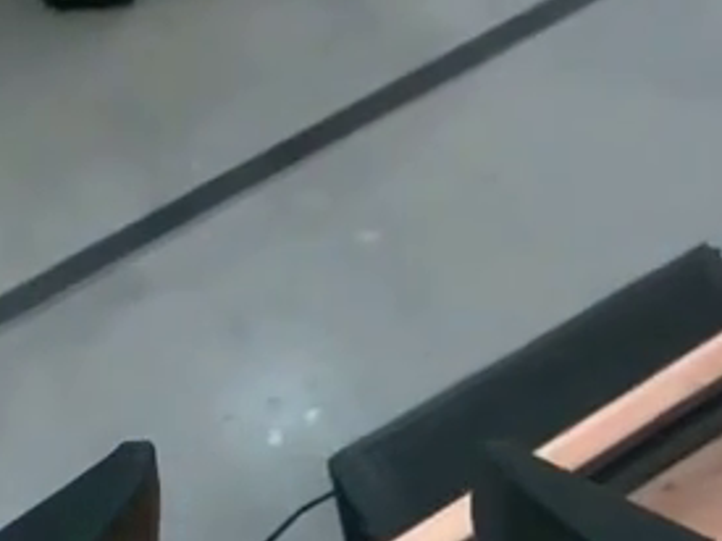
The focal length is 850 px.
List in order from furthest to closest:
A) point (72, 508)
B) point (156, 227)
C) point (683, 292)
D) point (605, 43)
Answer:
point (605, 43) → point (156, 227) → point (683, 292) → point (72, 508)

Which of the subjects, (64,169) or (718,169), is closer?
(718,169)

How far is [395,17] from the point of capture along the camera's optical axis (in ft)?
6.549

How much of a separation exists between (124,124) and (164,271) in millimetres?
458

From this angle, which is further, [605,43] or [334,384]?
[605,43]

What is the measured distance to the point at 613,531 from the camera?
8.1cm

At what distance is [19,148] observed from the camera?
1916 millimetres

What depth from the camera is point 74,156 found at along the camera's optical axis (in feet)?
6.154

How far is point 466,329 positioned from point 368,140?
0.499 meters

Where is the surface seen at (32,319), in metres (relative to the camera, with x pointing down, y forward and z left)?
(0.095, 1.615, 0.651)

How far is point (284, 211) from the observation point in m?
1.691

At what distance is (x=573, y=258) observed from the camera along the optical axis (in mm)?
1531

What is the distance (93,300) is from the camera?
5.320 feet

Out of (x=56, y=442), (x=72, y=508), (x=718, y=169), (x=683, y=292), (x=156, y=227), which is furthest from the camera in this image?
(x=156, y=227)

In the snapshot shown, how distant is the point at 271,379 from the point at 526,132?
2.306ft

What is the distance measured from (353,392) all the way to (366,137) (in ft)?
1.943

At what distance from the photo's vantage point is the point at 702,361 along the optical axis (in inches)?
17.95

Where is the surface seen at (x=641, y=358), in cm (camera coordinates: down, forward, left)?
(8.3, 82.9, -25.7)

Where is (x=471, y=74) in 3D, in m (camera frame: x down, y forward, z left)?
(-0.403, 1.844, -0.219)

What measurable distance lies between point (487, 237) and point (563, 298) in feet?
0.598

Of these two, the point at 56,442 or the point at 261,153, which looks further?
the point at 261,153

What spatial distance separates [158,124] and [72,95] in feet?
0.918

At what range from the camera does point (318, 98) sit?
187.2cm
